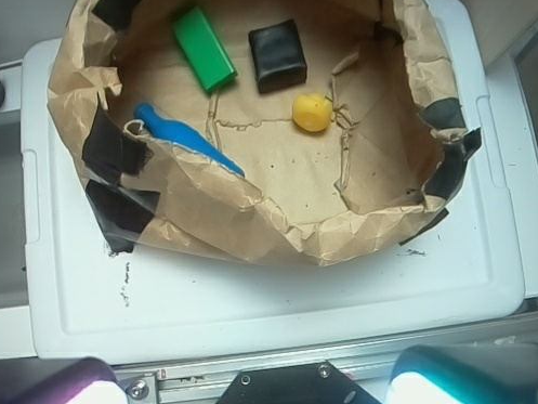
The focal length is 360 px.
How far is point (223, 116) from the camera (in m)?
0.304
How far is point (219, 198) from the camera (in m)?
0.189
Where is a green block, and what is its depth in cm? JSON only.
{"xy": [204, 48], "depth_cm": 28.5}
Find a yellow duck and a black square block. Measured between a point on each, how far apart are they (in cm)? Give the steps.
Yellow duck: pixel (312, 112), depth ≈ 27.5 cm
Black square block: pixel (276, 55), depth ≈ 28.3 cm
Offset across the image ≈ 5.7 cm
Depth offset = 28.3 − 27.5 = 0.8 cm
Total distance = √(offset across the image² + depth offset²) = √(5.7² + 0.8²) = 5.8 cm
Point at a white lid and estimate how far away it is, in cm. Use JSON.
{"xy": [243, 302], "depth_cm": 28.8}
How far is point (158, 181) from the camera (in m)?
0.201
